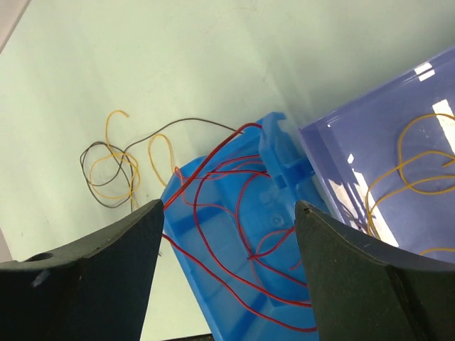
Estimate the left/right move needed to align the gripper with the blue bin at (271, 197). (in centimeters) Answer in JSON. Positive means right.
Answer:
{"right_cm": 5.3}
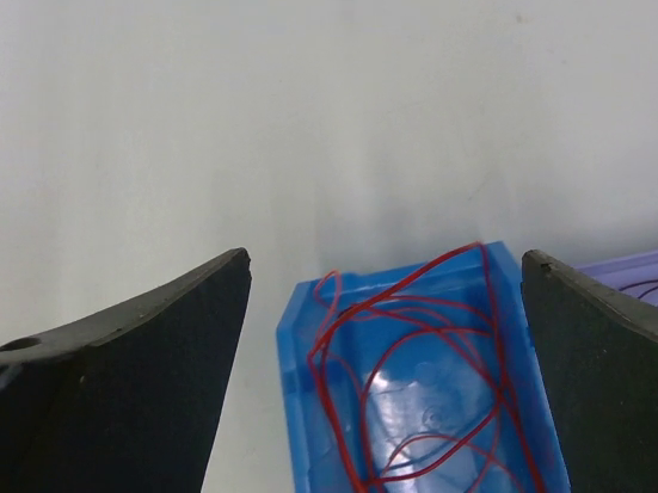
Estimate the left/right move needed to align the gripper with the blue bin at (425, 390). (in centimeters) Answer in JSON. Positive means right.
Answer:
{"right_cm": 3.0}
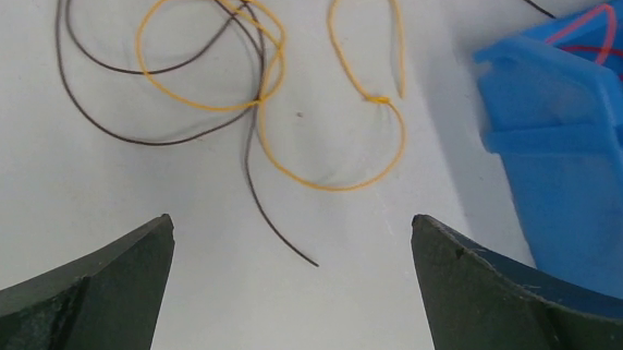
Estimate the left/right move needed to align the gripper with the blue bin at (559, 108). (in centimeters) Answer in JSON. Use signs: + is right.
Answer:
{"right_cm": 15.1}
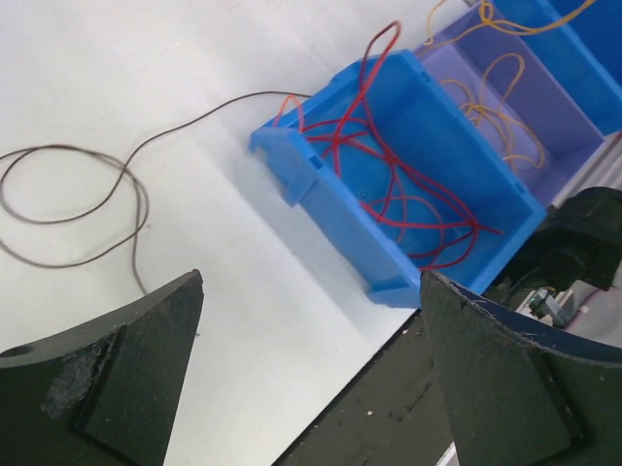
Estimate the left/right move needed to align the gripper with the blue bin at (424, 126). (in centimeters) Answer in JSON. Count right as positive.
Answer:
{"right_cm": 11.4}
